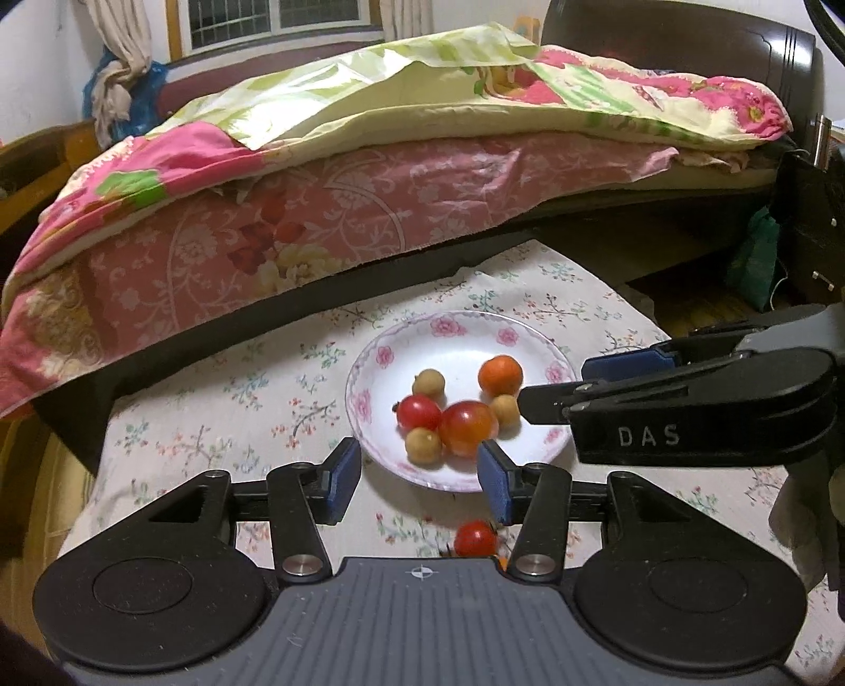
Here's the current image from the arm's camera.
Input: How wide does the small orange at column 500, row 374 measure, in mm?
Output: 36
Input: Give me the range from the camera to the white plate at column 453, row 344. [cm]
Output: 36.2
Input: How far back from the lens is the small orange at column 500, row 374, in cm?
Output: 30.2
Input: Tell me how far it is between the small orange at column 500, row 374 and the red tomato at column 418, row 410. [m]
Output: 0.070
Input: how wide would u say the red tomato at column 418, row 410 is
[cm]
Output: 3.3
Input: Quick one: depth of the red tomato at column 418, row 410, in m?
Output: 0.287
